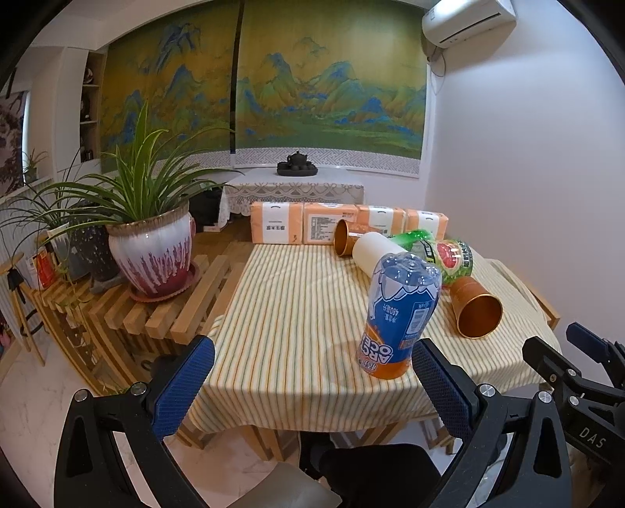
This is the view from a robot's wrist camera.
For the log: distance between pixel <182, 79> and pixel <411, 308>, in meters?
The distance is about 2.165 m.
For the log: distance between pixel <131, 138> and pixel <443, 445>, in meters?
The distance is about 2.944 m.
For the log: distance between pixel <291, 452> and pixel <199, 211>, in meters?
The distance is about 1.355 m.
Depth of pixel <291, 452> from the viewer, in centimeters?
That's 68.6 cm.
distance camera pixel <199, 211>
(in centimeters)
The camera is 133.3 cm from pixel <199, 211>.
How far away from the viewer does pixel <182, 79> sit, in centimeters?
125.4 cm.
